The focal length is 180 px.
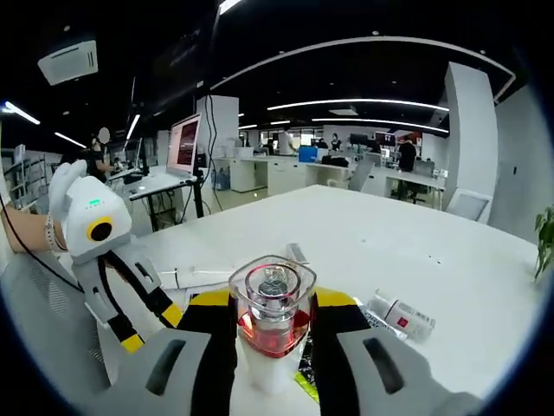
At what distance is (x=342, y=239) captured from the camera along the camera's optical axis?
1.511 ft

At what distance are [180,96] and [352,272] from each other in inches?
28.60

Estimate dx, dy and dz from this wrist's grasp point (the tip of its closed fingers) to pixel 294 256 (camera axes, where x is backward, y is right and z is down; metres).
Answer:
(-0.217, 0.028, 0.039)

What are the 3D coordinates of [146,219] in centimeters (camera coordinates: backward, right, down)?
(-141.1, -119.0, 10.6)

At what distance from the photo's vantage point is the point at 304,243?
450mm

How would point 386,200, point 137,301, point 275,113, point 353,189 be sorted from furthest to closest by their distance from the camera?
point 275,113 → point 353,189 → point 386,200 → point 137,301

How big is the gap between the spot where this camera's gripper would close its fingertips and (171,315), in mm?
125

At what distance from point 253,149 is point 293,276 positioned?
3.747 m

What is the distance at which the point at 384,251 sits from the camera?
38.7cm

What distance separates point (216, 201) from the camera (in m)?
3.127

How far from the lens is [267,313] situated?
0.080 metres

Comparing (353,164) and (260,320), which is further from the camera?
(353,164)

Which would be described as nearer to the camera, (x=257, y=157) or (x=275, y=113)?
(x=257, y=157)

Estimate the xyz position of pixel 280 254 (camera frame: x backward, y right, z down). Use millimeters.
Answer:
(-402, 15, 103)

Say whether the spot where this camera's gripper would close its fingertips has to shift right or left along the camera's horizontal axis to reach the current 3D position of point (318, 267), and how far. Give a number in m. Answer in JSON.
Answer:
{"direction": "right", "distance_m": 0.080}

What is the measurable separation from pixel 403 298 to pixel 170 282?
420 millimetres

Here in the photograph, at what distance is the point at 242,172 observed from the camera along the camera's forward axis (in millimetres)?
3560

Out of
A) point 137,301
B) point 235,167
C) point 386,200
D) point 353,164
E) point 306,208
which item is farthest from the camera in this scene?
point 235,167

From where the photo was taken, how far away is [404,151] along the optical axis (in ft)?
9.488

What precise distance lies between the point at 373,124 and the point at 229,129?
13.408ft

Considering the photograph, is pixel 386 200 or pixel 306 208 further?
pixel 386 200

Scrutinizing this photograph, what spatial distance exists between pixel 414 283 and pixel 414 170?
339.5 cm

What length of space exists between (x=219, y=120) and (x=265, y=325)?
4.419 m

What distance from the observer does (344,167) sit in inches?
88.86

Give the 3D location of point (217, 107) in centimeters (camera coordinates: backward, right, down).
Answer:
(-371.0, -133.0, -236.5)

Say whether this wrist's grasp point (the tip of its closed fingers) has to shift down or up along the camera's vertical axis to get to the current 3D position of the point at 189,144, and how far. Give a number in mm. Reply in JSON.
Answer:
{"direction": "up", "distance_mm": 296}

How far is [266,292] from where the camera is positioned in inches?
3.29
